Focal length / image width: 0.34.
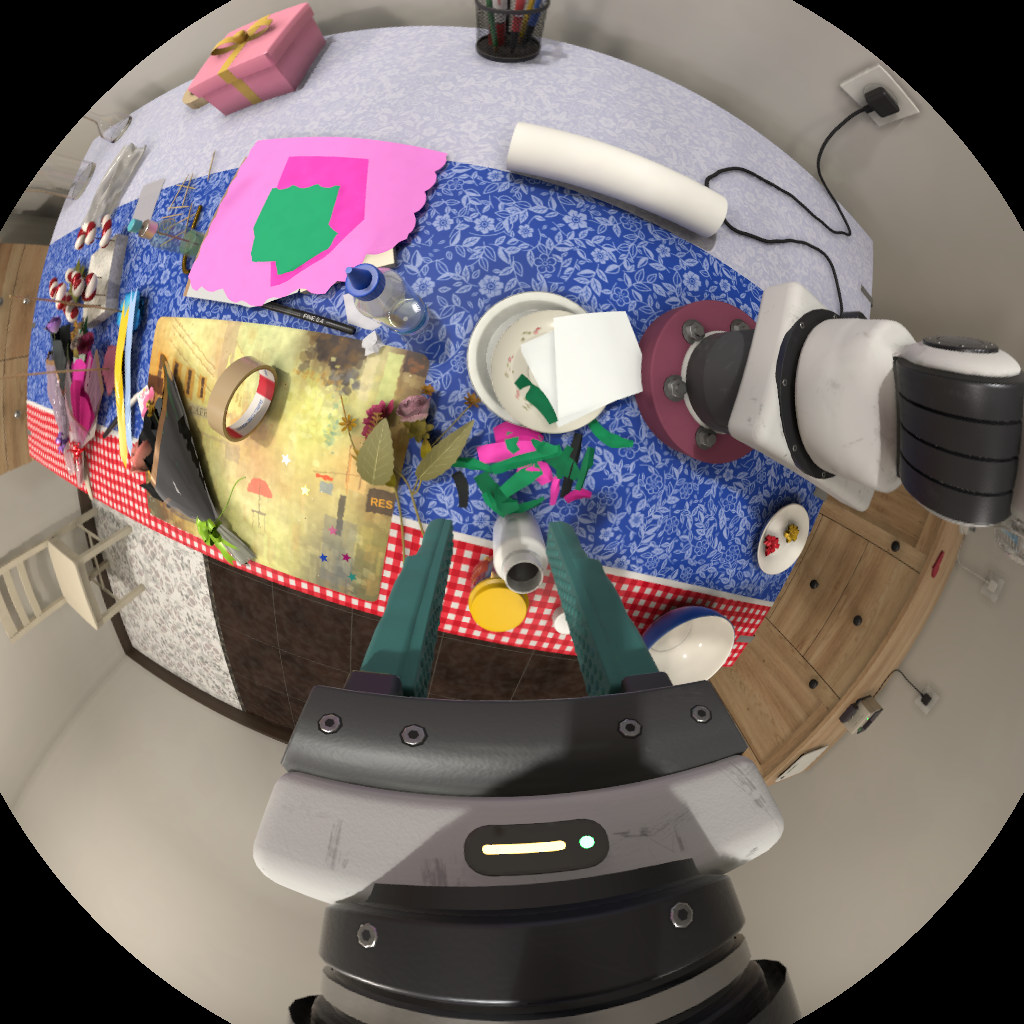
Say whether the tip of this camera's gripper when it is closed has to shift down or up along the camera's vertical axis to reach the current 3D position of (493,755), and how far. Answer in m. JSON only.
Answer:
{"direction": "down", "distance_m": 0.027}

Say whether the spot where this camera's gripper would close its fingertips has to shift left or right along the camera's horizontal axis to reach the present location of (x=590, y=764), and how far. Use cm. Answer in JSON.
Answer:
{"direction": "right", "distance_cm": 1.8}

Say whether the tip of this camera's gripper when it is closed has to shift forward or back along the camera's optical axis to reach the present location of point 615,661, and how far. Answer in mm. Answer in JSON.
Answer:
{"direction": "back", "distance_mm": 87}

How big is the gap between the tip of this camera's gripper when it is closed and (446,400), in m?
0.211

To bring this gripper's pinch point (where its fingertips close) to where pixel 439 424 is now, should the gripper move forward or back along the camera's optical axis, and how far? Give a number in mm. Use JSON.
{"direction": "forward", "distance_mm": 170}

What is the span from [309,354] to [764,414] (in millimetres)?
399

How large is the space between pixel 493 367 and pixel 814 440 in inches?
10.31

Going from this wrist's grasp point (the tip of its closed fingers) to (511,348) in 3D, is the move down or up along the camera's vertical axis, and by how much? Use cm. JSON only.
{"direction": "up", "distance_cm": 16.1}

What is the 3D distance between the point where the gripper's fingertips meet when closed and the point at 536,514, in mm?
213

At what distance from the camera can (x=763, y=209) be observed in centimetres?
24.8

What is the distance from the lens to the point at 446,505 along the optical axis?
36.9 cm

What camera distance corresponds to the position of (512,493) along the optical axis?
1.164 ft

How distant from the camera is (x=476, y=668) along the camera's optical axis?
1.440 m

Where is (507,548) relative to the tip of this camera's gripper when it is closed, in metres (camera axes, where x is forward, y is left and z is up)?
(0.138, -0.002, -0.020)

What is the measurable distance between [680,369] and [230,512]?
54.1 centimetres

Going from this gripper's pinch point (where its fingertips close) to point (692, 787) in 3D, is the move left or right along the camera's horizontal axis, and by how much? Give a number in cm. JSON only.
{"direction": "right", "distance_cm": 3.4}

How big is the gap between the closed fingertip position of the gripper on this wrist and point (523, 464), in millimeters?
194

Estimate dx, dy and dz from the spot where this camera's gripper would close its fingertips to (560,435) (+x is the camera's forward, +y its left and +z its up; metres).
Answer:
(0.182, -0.055, 0.089)

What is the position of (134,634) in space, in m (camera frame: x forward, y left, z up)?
(1.356, 2.719, -0.882)

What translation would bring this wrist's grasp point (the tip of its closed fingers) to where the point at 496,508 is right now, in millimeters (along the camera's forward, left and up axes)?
(192, 10, 15)
